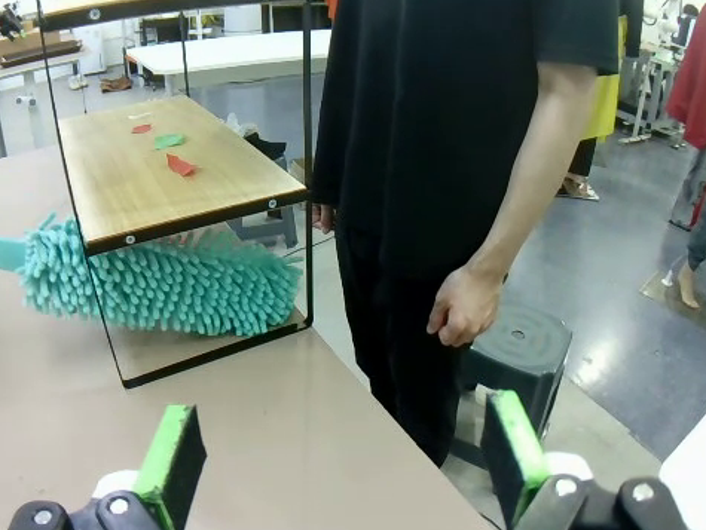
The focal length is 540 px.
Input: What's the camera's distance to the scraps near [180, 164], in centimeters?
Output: approximately 52cm
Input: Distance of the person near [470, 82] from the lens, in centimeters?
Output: approximately 56cm
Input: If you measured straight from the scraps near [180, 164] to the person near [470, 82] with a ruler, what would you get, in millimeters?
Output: approximately 326mm
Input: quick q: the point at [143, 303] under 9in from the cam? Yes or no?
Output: no
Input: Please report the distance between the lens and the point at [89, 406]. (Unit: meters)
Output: approximately 0.45m
